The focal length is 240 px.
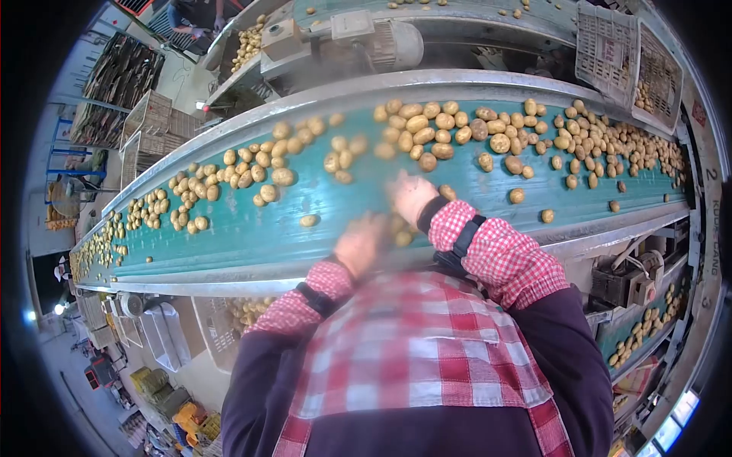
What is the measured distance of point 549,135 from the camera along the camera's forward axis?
46.8 cm

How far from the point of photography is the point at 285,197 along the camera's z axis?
0.562 metres

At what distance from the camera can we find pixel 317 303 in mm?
385

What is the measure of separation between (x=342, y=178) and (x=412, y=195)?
0.188 m

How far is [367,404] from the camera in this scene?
0.156 metres

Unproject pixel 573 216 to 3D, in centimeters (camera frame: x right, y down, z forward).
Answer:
(55.0, -5.3, 49.5)

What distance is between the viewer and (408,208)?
0.399 m

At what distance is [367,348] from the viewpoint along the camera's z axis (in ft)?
0.675

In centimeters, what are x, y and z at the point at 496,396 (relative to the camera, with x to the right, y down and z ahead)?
(9.5, 13.1, 13.9)

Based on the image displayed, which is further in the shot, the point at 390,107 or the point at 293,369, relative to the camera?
the point at 390,107

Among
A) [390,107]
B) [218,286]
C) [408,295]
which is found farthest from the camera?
[218,286]

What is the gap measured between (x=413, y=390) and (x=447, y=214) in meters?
0.265

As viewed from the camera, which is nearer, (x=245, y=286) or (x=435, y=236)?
(x=435, y=236)

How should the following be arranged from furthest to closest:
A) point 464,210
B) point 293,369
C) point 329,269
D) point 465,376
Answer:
point 329,269 → point 464,210 → point 293,369 → point 465,376

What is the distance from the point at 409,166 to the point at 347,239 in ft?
0.705

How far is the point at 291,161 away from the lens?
544 mm

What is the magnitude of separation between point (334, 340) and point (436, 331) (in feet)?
0.361

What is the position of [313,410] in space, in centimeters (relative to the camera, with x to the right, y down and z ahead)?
(-5.8, 15.6, 16.0)

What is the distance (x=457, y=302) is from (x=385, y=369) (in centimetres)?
11.5

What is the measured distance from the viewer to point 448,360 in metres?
0.179

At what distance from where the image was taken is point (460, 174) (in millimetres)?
525

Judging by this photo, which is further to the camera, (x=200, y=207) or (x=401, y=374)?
(x=200, y=207)

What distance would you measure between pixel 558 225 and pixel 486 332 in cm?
50.6
